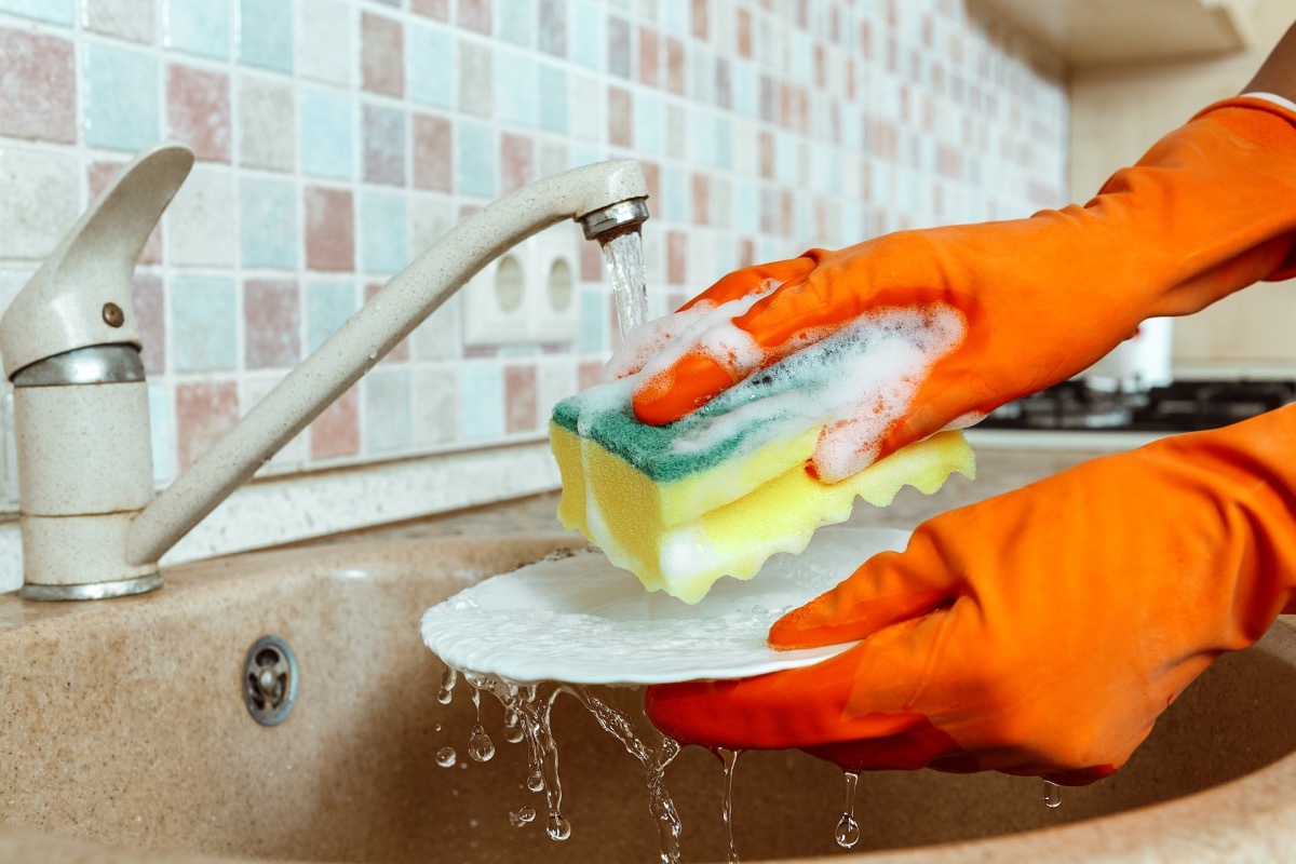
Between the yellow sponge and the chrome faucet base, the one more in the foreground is the yellow sponge.
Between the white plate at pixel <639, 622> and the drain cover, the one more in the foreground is the white plate.
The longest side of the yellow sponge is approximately 12.1 centimetres.
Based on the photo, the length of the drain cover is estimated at 3.3 centimetres.
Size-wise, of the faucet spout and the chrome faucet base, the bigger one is the faucet spout.
